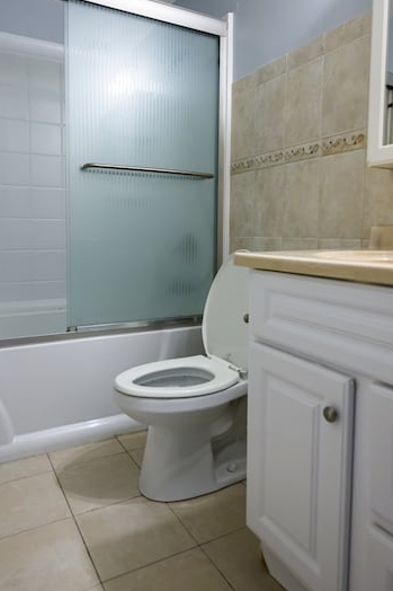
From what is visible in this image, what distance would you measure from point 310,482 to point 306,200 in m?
1.00

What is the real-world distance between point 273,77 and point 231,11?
1.67 ft

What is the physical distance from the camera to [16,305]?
260 centimetres

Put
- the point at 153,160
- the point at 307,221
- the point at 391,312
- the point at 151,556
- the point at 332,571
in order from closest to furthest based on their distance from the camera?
1. the point at 391,312
2. the point at 332,571
3. the point at 151,556
4. the point at 307,221
5. the point at 153,160

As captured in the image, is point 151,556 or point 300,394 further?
point 151,556

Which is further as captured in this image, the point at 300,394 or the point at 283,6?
the point at 283,6

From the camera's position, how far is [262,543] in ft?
3.74

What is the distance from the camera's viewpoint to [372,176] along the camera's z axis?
1.33 meters

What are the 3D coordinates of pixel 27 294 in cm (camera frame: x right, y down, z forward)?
(-103, -2, 263)

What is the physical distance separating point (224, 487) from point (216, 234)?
112 cm

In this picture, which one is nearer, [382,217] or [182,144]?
[382,217]

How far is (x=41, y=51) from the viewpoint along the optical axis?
2.40 m

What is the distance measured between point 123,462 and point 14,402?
0.48 meters

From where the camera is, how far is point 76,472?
5.40ft

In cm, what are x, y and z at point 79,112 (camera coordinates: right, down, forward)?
(-48, -75, 169)

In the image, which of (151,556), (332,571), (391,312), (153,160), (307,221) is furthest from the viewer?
(153,160)

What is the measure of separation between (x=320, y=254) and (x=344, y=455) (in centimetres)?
46

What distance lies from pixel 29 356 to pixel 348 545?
4.25 ft

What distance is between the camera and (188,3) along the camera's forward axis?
88.4 inches

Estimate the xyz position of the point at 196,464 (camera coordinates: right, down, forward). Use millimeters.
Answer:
(-1, 559, 1505)

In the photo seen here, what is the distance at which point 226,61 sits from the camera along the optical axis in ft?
6.41

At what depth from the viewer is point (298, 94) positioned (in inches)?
61.8

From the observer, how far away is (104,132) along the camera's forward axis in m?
1.75
